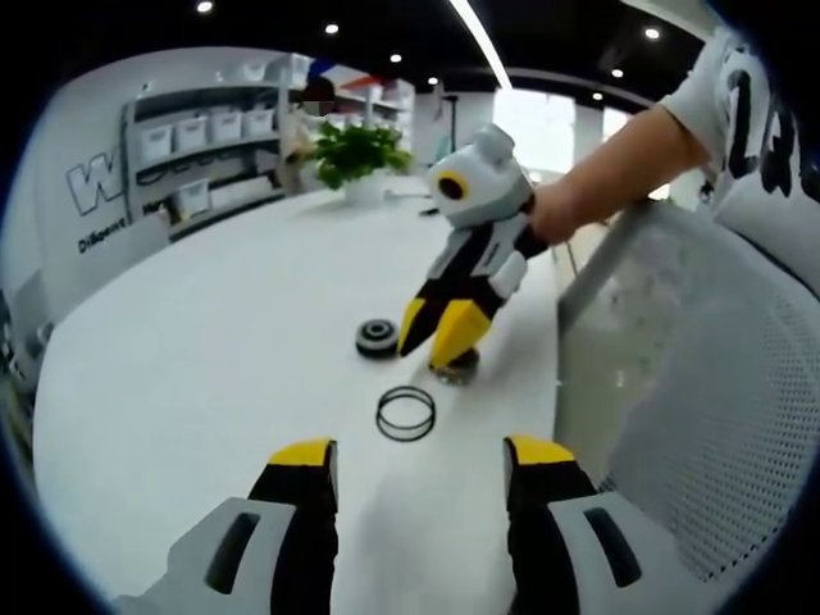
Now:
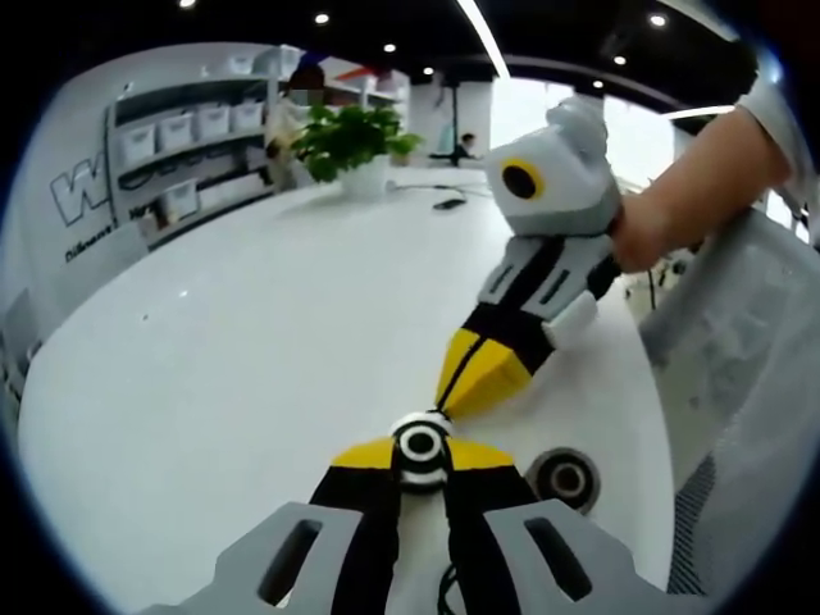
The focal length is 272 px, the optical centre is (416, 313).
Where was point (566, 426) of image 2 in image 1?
hidden
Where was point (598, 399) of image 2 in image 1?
[501, 329]
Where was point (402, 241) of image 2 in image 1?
[390, 238]
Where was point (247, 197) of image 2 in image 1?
[257, 199]
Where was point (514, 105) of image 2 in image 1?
[515, 115]
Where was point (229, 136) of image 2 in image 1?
[242, 140]
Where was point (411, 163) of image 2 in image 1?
[411, 172]
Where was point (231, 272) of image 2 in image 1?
[259, 257]
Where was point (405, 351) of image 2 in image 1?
[380, 299]
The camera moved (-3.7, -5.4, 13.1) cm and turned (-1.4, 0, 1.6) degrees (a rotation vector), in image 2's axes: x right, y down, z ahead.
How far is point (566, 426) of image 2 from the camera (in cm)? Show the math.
Match in image 1: hidden, so can't triangulate
Estimated depth ≈ 14.3 cm
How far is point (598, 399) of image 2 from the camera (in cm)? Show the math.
Match in image 1: (501, 329)
Lens distortion: too large to triangulate
Estimated depth ≈ 15.7 cm
